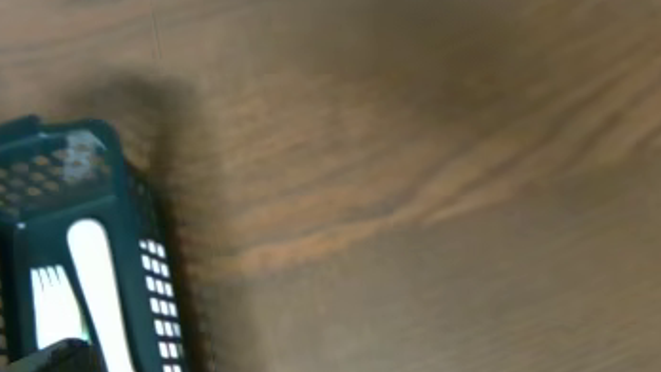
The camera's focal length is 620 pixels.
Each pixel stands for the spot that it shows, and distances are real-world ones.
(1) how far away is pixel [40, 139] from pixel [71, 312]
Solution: 11.8 centimetres
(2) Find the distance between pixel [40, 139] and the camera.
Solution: 34.2 centimetres
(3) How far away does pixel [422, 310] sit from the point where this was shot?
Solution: 37.5 centimetres
